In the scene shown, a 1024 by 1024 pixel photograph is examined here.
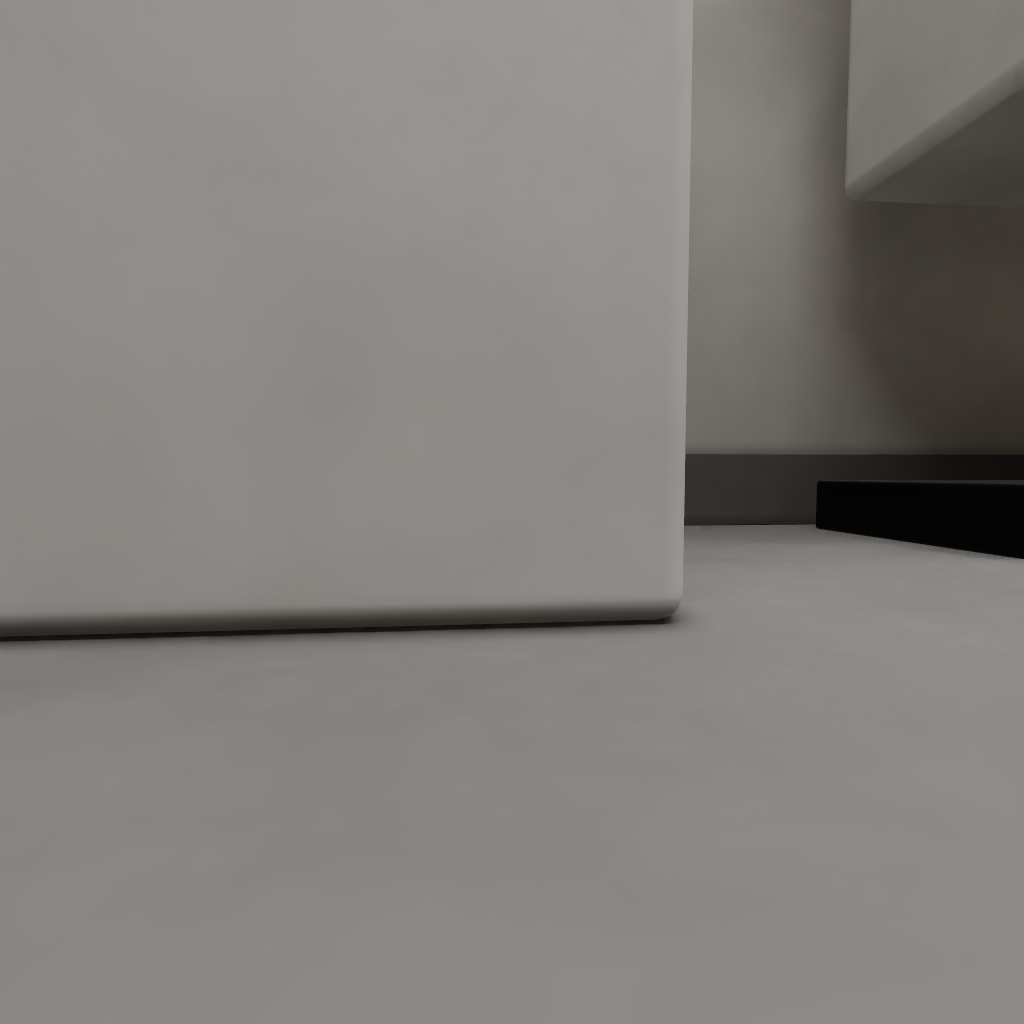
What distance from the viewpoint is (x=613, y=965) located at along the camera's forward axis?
0.648 feet

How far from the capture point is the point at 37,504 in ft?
1.85

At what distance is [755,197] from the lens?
75.04 inches

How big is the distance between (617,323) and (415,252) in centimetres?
20.9

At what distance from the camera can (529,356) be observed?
60.4cm

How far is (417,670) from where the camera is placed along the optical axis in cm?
49.4

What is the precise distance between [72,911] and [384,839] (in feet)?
0.37

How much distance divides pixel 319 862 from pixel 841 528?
5.566ft

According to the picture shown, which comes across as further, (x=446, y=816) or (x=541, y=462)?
(x=541, y=462)

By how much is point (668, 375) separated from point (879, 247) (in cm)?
182.5

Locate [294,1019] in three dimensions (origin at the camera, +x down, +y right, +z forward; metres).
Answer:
(0.148, -0.063, 0.178)

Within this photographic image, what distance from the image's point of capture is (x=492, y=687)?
1.491 ft

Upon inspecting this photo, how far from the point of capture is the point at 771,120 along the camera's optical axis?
1896 millimetres

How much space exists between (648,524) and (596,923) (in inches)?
17.57

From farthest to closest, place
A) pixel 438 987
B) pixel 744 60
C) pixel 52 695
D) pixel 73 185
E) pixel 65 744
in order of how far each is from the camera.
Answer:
pixel 744 60 → pixel 73 185 → pixel 52 695 → pixel 65 744 → pixel 438 987

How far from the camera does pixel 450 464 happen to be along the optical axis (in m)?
0.60

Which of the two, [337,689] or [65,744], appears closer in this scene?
[65,744]

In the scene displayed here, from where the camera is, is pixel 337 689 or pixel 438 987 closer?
pixel 438 987

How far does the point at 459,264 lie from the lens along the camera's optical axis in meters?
0.59

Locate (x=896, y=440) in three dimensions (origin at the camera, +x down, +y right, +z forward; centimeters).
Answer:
(-23.5, 126.2, 200.6)

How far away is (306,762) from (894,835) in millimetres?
289

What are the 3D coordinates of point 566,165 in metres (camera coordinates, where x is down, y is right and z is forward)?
(-0.338, 0.053, 0.596)

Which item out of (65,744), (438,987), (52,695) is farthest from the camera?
(52,695)
